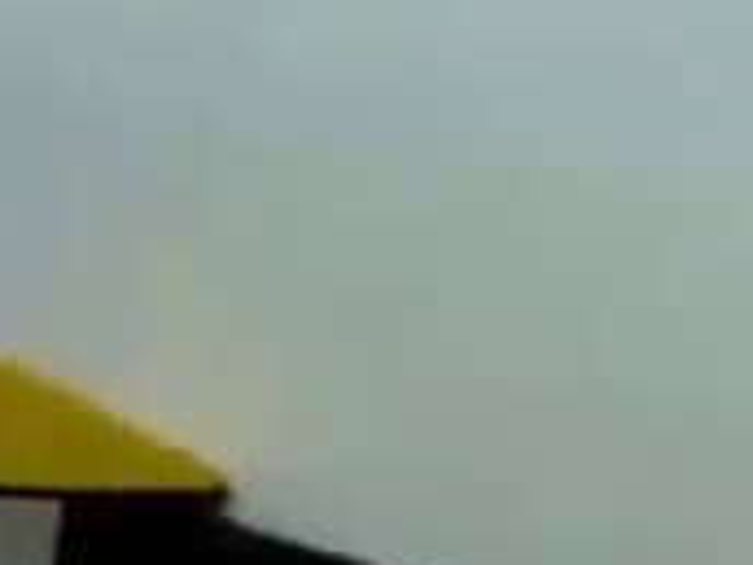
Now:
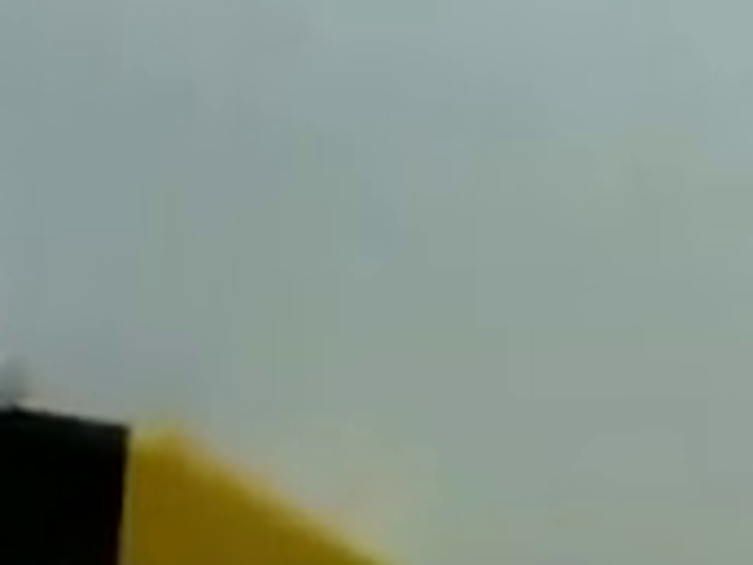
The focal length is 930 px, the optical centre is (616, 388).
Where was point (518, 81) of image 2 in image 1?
[357, 22]
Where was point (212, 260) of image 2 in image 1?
[95, 210]
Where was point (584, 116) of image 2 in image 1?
[414, 48]
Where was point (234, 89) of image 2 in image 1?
[115, 55]
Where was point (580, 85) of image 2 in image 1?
[410, 21]
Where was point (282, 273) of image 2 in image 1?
[154, 215]
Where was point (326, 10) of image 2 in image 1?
out of view
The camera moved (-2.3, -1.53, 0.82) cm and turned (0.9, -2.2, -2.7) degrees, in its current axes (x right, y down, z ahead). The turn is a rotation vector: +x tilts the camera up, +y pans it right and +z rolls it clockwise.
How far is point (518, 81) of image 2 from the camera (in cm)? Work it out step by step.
Same point in image 1: (357, 22)
Lens distortion: too large to triangulate
Depth ~ 16.0 cm
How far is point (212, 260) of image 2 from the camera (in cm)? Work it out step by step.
Same point in image 1: (95, 210)
Lens distortion: too large to triangulate
Depth ~ 17.1 cm
